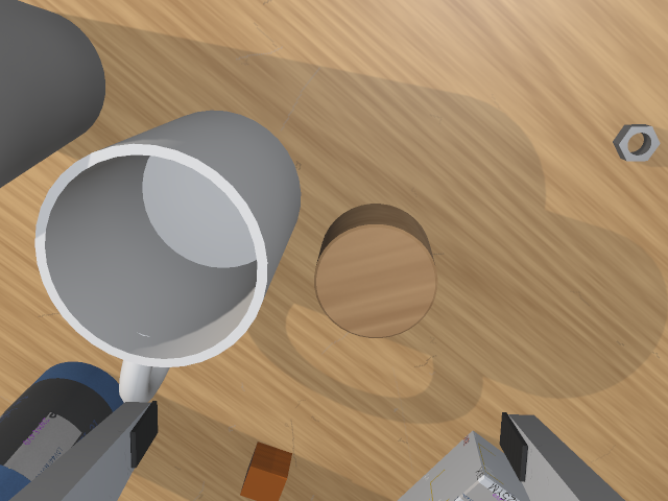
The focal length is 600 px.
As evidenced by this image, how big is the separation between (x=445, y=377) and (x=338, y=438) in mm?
60

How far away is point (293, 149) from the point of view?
0.797 feet

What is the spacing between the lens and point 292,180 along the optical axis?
0.233 meters

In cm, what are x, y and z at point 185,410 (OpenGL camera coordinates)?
(-7.2, -7.7, -28.8)

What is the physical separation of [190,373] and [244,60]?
14.4 cm

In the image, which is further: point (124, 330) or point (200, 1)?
point (200, 1)

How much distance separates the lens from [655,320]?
257 millimetres

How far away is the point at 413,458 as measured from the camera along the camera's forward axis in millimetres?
288

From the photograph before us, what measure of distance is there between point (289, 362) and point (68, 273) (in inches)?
4.63

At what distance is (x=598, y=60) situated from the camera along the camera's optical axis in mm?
225

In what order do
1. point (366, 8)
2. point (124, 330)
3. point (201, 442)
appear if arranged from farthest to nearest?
point (201, 442), point (366, 8), point (124, 330)

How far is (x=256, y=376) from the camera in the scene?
0.279 meters

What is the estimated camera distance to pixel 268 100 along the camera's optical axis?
0.778ft

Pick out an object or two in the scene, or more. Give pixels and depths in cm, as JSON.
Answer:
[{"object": "block", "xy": [266, 473], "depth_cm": 27.5}, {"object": "cylinder", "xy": [376, 271], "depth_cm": 22.5}, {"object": "nut", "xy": [644, 149], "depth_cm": 23.1}, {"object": "bottle", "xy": [30, 434], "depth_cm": 23.2}, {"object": "mug", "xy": [168, 241], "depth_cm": 25.5}]

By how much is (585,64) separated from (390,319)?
11.9 cm

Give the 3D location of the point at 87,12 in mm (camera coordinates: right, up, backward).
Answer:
(-96, 92, -230)

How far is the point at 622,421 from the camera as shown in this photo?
0.274 m

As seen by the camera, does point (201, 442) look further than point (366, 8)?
Yes
